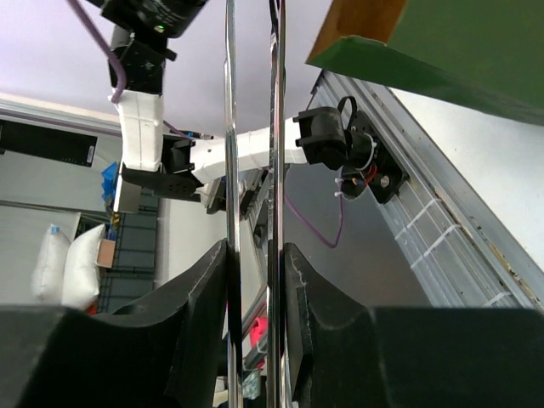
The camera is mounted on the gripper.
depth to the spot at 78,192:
310.2cm.
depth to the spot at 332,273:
67.4cm.
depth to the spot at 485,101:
23.6cm.
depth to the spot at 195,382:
7.4cm.
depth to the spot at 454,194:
43.8cm.
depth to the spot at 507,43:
18.0cm.
